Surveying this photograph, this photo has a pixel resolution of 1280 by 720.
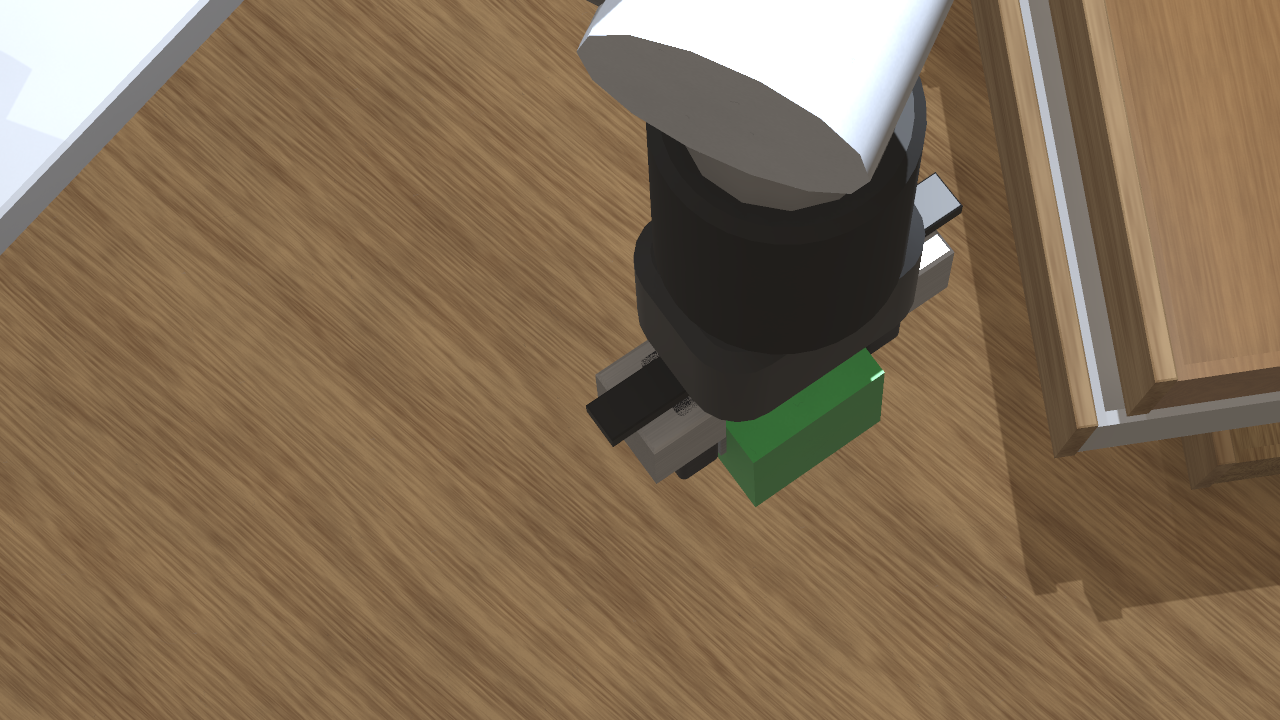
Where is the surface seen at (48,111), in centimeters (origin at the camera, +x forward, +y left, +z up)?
(98.3, 19.8, 8.3)

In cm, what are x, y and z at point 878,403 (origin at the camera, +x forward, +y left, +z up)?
(84.2, -6.9, -1.3)

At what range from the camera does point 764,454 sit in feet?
2.66

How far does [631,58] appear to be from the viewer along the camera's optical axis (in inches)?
22.99

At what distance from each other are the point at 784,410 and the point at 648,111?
217 millimetres

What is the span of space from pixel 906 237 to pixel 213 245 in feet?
4.21

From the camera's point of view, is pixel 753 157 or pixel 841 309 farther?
pixel 841 309

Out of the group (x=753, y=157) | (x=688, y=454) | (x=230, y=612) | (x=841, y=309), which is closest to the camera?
(x=753, y=157)

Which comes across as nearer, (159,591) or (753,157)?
(753,157)

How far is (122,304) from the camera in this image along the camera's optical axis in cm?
193.5

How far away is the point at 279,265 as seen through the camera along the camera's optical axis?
194.1 cm

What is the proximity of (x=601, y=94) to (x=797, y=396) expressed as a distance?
3.829ft

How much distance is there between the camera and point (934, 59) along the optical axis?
1.97 meters

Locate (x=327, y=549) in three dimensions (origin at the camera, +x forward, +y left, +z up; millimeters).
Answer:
(1900, 203, -123)

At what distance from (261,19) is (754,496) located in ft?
3.94

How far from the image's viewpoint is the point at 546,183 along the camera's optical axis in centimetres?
195.3

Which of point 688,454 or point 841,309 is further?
point 688,454

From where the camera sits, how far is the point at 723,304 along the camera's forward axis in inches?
27.70

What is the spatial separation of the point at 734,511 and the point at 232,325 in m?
0.35

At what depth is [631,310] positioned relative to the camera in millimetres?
1935

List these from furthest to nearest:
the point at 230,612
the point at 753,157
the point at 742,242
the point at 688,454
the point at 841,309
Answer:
the point at 230,612 → the point at 688,454 → the point at 841,309 → the point at 742,242 → the point at 753,157

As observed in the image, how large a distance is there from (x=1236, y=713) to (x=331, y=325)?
63.9 centimetres

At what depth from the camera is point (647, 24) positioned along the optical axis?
569 mm
